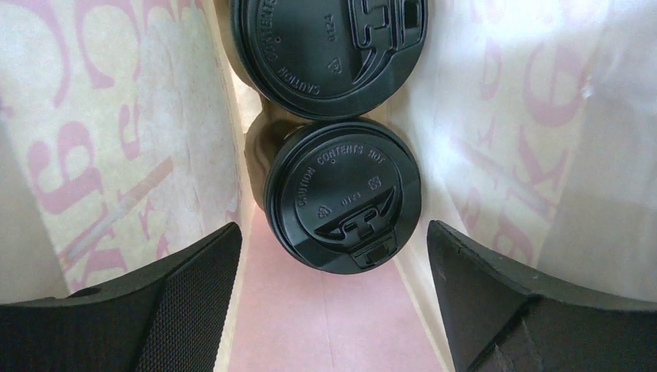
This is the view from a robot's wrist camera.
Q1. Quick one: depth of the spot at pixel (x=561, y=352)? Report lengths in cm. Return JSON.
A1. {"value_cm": 6.1}

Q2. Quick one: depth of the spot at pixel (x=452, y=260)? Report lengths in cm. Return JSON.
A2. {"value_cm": 11.6}

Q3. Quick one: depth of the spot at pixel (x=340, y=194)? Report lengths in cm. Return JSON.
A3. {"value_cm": 17.2}

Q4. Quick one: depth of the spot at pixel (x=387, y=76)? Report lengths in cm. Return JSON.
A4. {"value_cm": 15.4}

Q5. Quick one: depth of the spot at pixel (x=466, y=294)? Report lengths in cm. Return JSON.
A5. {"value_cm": 10.4}

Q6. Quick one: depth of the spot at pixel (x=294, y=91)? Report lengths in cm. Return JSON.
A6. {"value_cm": 14.6}

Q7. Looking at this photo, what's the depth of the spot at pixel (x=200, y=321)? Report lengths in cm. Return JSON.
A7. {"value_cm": 10.3}

